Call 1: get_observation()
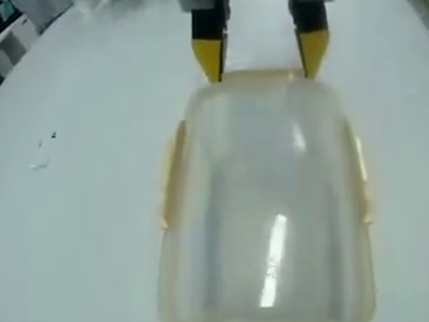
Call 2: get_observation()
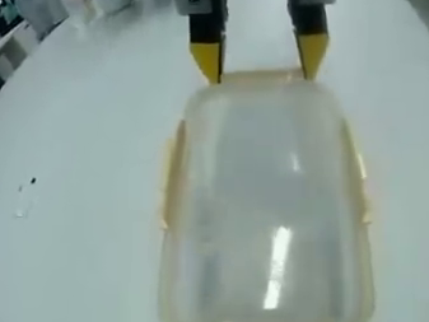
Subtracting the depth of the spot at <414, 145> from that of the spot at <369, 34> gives 128mm.
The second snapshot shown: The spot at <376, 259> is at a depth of 170mm.
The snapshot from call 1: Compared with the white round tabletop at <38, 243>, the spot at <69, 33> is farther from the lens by 396mm.
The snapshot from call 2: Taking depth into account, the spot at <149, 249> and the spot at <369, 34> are 426mm apart.
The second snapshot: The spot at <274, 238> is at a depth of 185mm.
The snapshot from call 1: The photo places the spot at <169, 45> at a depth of 417mm.
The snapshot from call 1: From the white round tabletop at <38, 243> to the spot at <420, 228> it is 418mm.
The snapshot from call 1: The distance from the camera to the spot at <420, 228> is 178mm.
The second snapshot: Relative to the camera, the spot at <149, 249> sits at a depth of 224mm.
